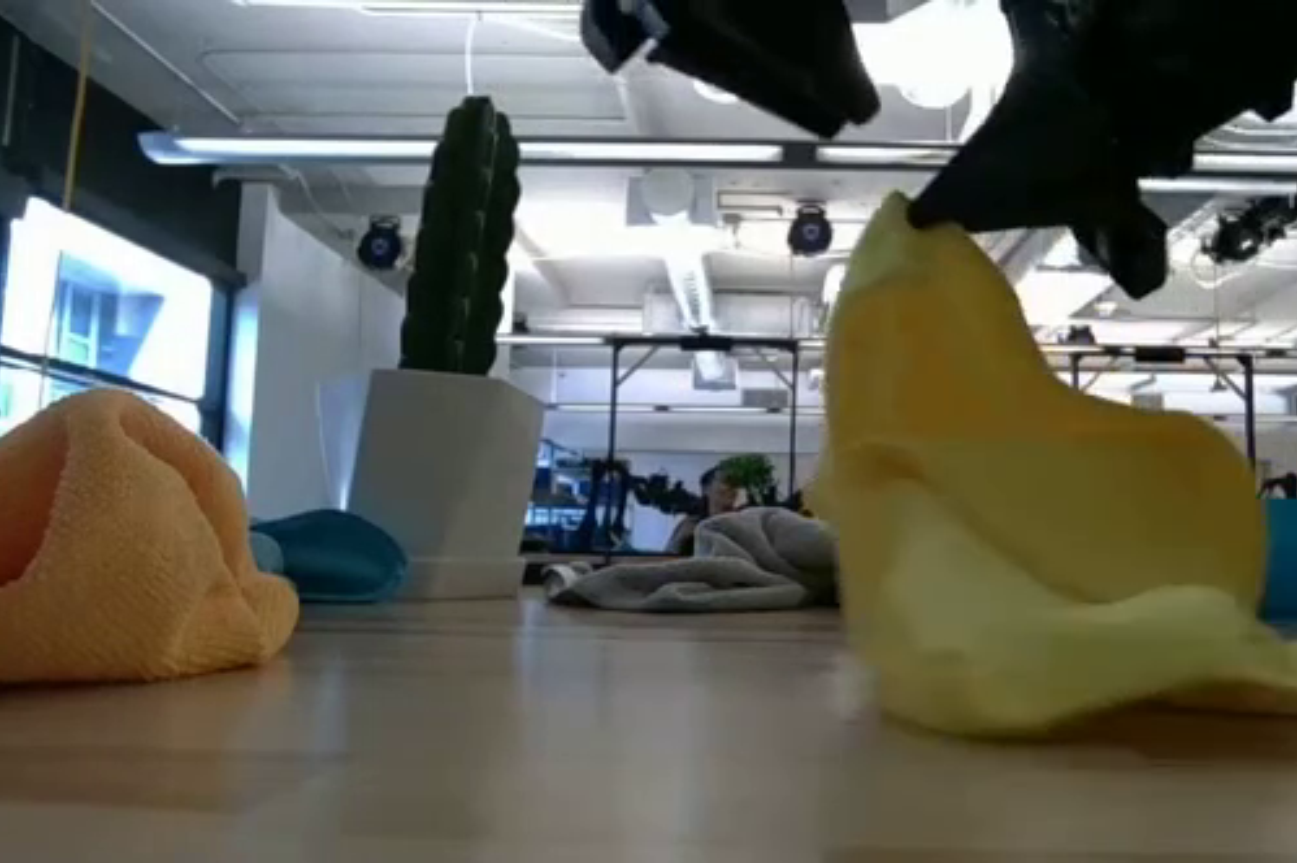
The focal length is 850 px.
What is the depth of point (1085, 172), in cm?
33.3
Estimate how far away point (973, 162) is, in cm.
33.2
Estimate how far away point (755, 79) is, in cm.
31.9
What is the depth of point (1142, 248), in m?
0.36
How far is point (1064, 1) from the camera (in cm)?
34.4
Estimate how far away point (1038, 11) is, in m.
0.36
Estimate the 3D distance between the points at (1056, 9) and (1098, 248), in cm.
10.9
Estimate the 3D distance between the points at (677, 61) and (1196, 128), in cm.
19.8
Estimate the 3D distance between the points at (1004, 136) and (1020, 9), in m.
0.08
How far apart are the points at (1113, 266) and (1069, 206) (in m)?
0.08
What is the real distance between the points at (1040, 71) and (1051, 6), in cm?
6.0
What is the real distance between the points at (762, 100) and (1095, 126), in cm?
12.1
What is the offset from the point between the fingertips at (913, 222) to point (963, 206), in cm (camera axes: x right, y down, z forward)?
1.7, -0.2, -1.3
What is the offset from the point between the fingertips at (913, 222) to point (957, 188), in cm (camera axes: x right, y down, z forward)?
1.5, -0.9, -1.5
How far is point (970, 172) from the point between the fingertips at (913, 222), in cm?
2.9
